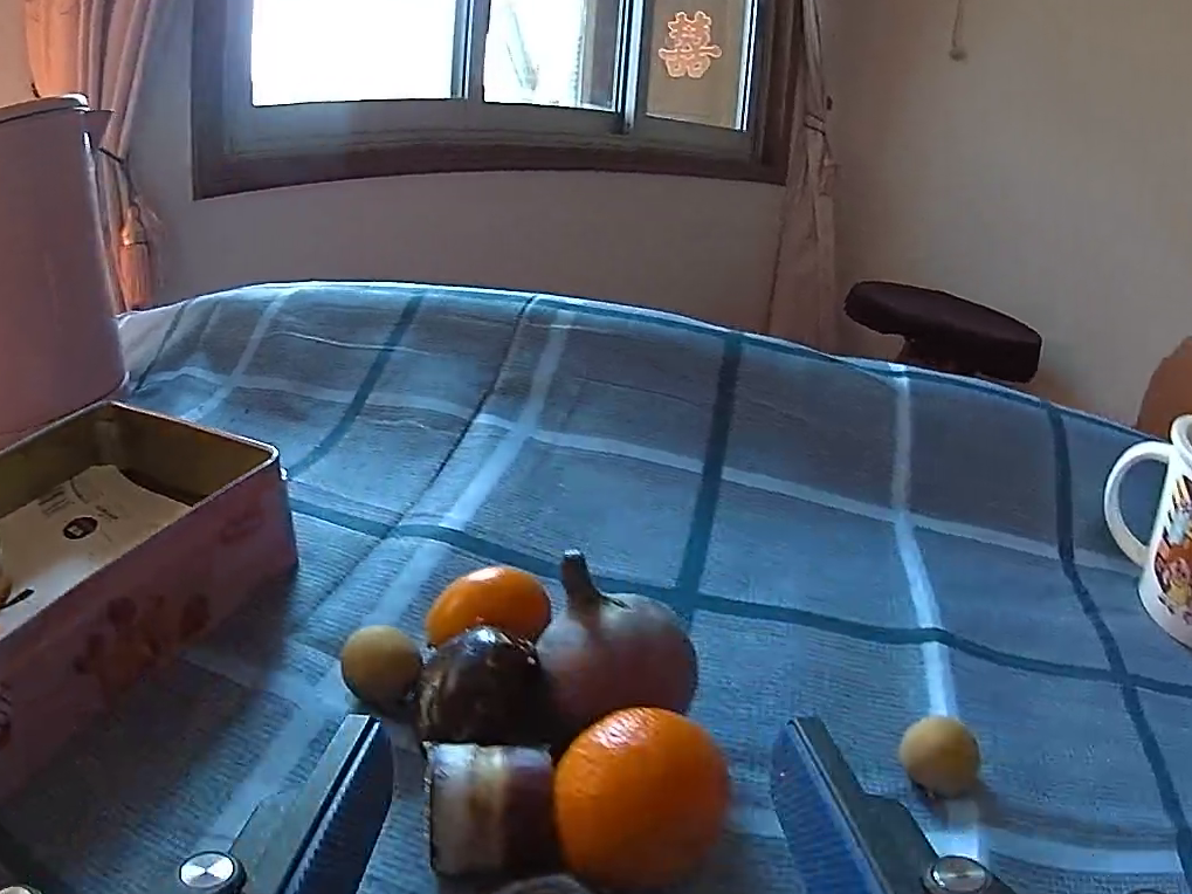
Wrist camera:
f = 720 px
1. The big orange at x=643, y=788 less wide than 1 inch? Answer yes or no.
No.
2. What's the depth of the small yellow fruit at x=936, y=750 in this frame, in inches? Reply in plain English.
The small yellow fruit at x=936, y=750 appears at a camera distance of 8 inches.
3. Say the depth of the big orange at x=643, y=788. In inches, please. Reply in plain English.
The big orange at x=643, y=788 sits 6 inches from the camera.
